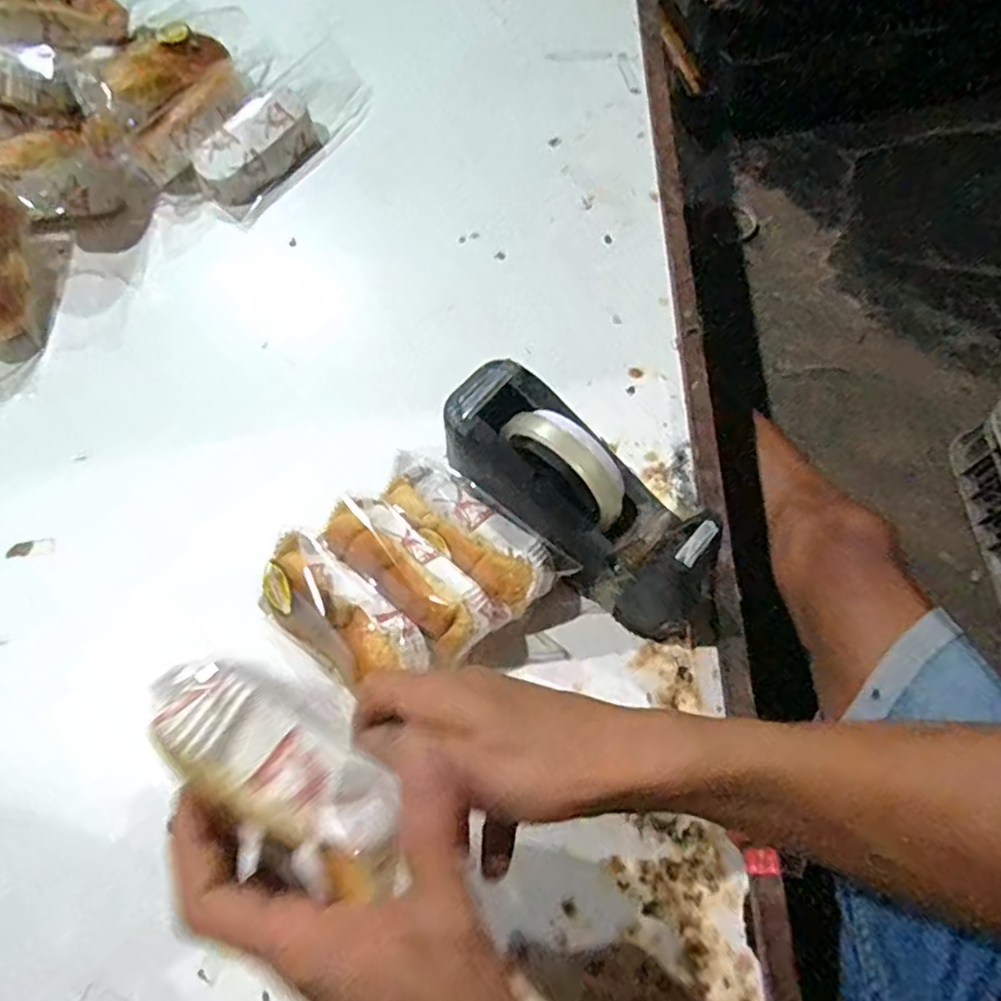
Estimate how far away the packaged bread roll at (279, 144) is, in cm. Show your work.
Opposite edges: (210, 201), (352, 67)
Real size ≈ 20.6 cm
Size in the image = √((352 − 210)² + (201 − 67)²) = 195 px
Focal length ≈ 640 px
Depth = focal length × real size ÷ size in the image = 640 × 20.6 ÷ 195 = 67.6 cm
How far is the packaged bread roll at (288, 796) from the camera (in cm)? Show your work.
Opposite edges: (193, 661), (373, 898)
Real size ≈ 11.0 cm
Size in the image = √((373 − 193)² + (898 − 661)²) = 298 px
Depth = focal length × real size ÷ size in the image = 640 × 11.0 ÷ 298 = 23.6 cm
